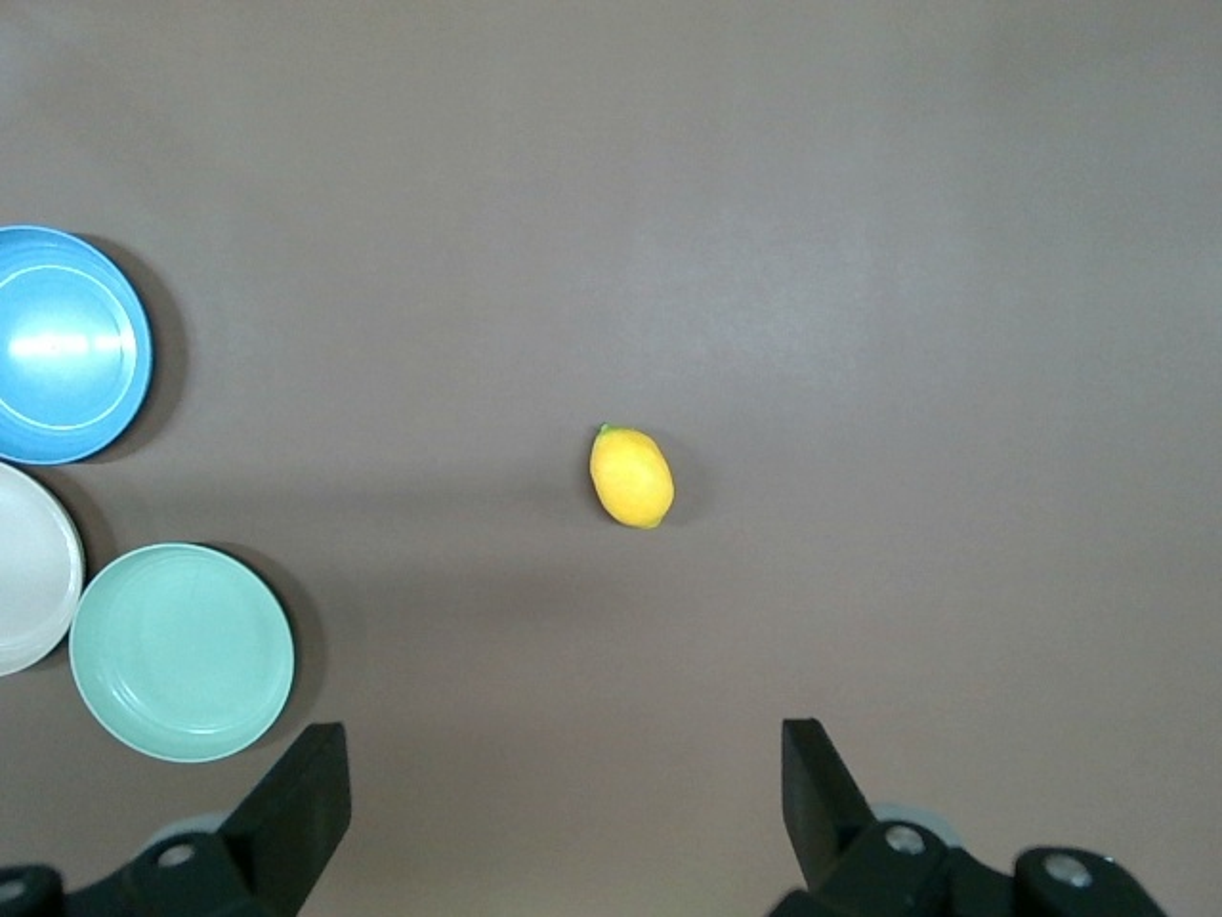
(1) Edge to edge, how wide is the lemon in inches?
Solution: 2.4
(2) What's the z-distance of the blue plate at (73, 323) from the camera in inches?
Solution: 24.6
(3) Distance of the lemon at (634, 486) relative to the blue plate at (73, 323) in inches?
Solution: 19.7
